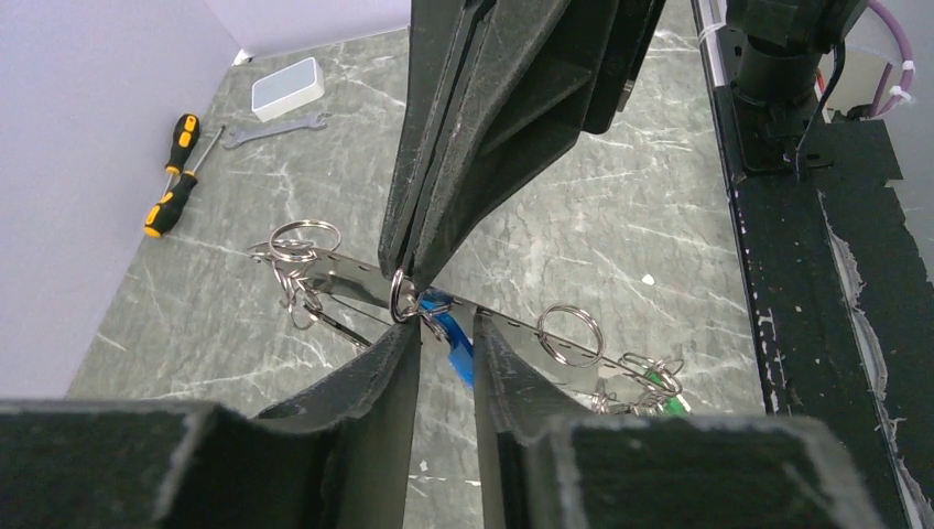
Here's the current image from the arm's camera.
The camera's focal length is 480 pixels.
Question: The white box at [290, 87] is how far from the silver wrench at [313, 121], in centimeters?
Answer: 7.5 centimeters

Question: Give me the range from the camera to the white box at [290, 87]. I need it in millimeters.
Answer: 673 millimeters

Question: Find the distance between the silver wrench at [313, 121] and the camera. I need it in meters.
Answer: 0.647 meters

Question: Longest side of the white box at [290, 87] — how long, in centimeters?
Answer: 11.0 centimeters

